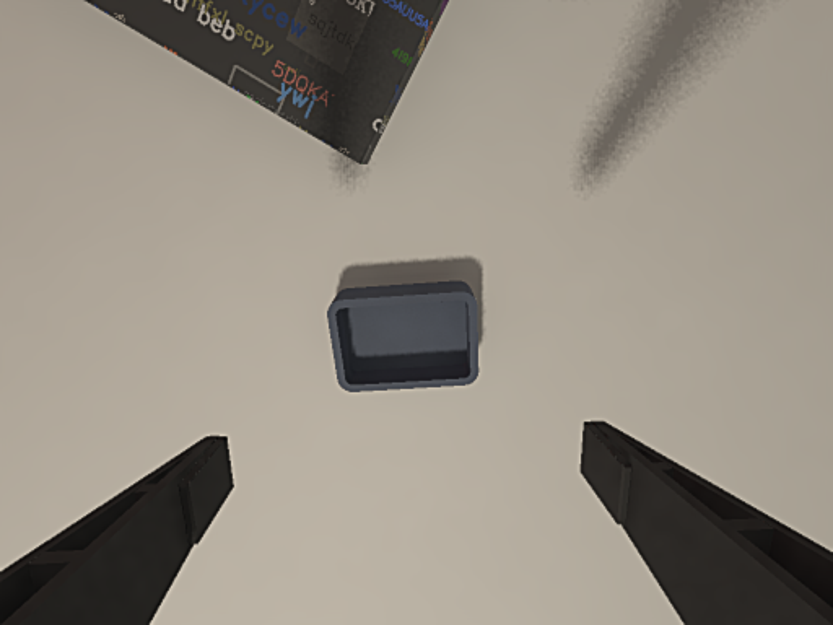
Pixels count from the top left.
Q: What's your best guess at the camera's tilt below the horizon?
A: around 70 deg
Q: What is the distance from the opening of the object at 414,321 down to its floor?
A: around 1.5 centimeters
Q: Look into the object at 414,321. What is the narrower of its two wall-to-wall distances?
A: around 4.2 centimeters
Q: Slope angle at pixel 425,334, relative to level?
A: around 0 deg
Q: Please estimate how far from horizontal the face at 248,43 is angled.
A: around 0 deg
